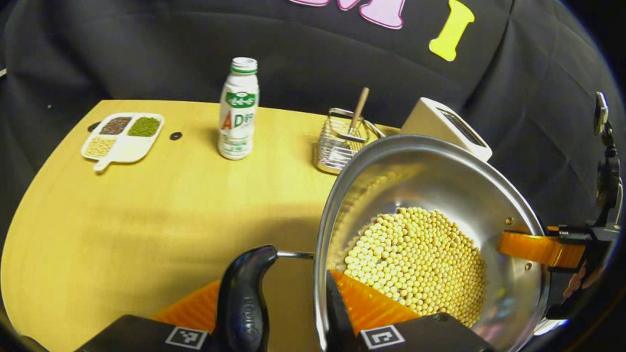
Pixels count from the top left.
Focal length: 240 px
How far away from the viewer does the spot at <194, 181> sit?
35.4 centimetres
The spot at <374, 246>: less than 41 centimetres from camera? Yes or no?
yes
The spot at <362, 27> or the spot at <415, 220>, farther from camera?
the spot at <362, 27>
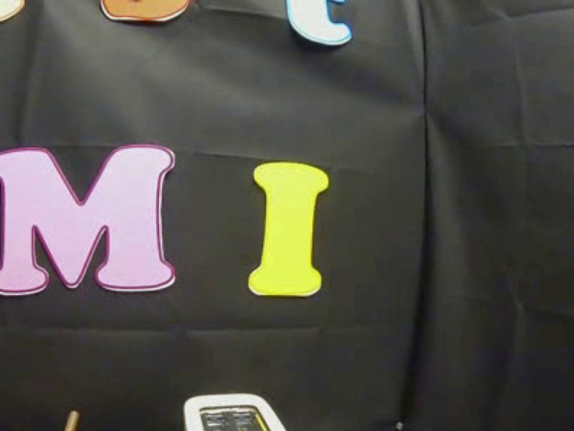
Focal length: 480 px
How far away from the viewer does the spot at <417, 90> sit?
129.1 centimetres
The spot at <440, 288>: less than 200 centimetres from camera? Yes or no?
yes
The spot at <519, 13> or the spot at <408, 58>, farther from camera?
the spot at <408, 58>
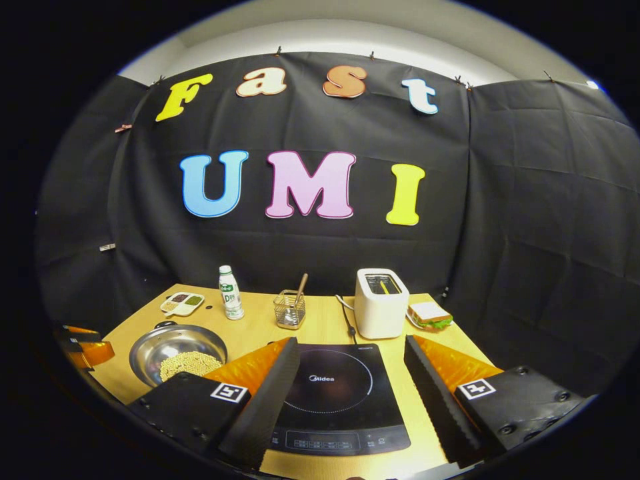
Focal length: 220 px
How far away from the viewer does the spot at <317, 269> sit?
99.1 centimetres
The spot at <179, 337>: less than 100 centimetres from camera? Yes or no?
yes
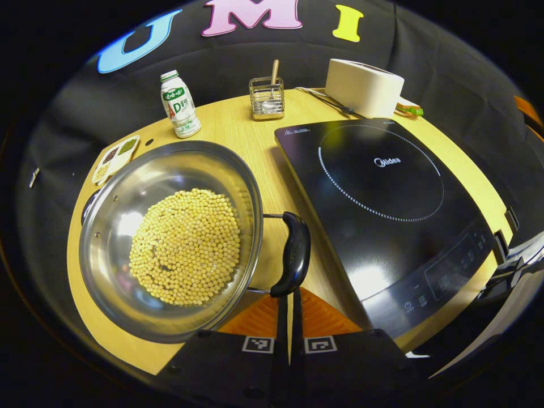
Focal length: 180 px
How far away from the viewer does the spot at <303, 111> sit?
41.9 centimetres
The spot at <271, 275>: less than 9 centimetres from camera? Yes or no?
no
